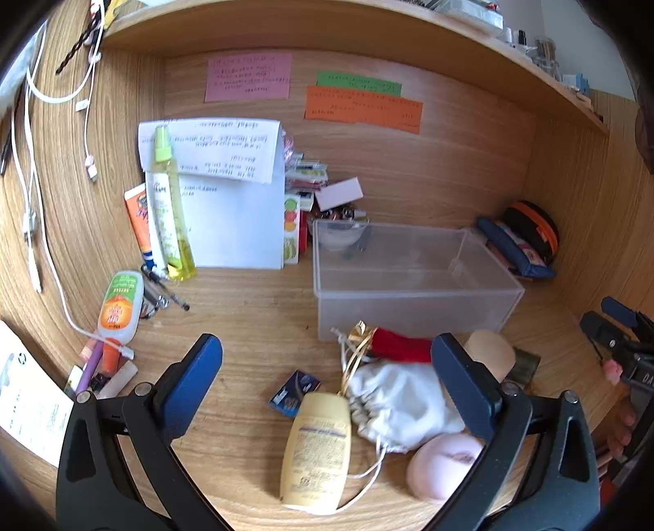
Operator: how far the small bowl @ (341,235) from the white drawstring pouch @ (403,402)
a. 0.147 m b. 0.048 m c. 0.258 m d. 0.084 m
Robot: c
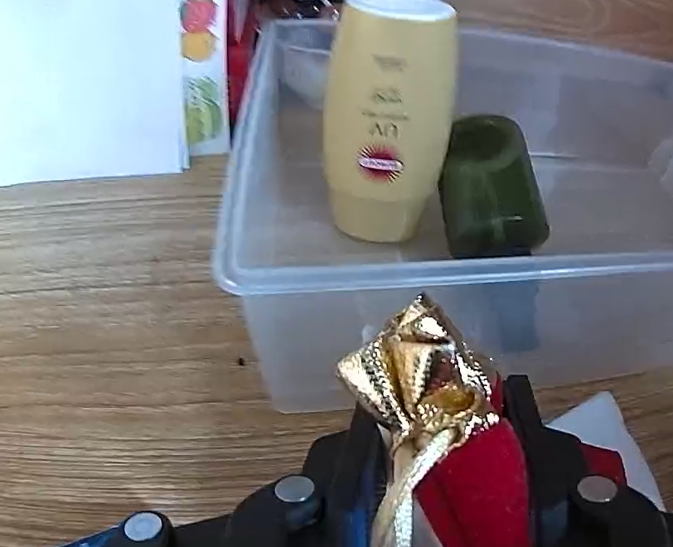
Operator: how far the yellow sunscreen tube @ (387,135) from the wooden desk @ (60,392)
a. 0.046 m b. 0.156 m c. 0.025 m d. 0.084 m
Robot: b
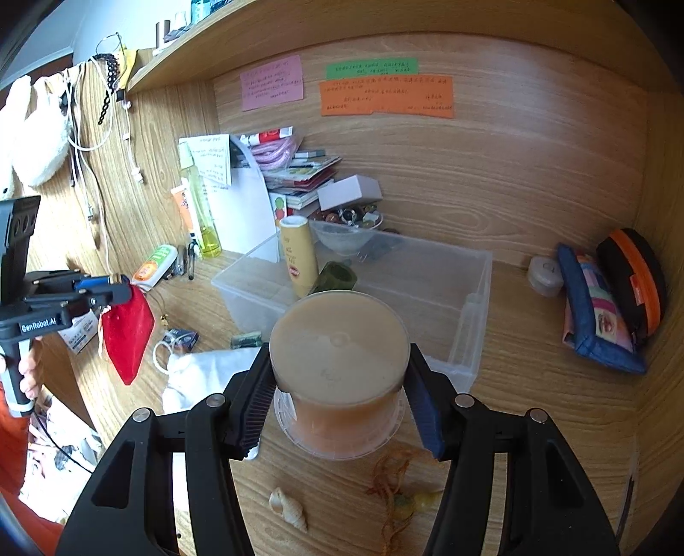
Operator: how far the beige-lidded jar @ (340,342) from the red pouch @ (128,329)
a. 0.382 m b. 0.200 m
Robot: b
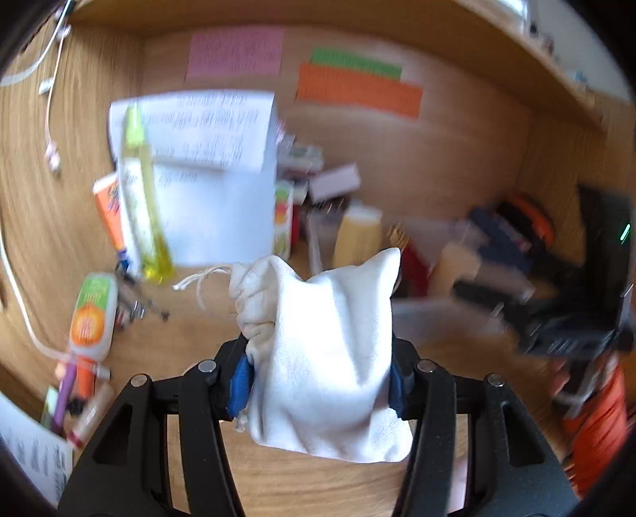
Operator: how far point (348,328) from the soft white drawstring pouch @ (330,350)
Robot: 0.012 m
